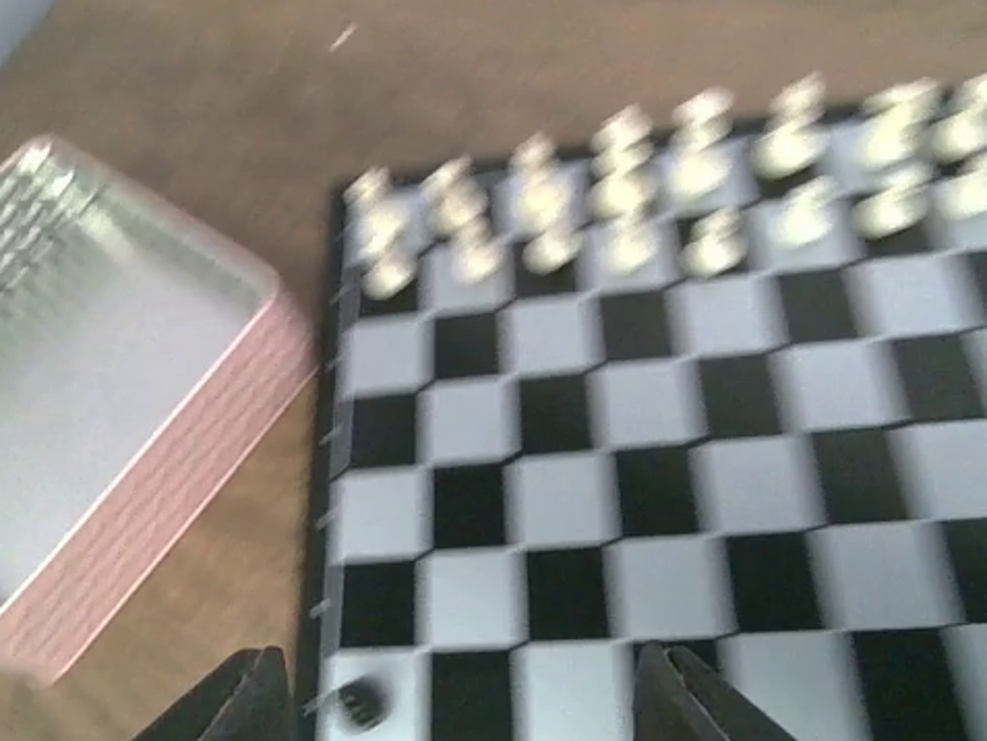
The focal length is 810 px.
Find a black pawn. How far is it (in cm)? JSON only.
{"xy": [361, 698], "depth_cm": 25.5}
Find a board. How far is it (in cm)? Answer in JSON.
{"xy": [816, 468], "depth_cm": 25.9}
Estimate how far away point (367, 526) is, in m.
0.284
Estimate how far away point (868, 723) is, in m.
0.225
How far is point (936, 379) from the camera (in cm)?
26.3
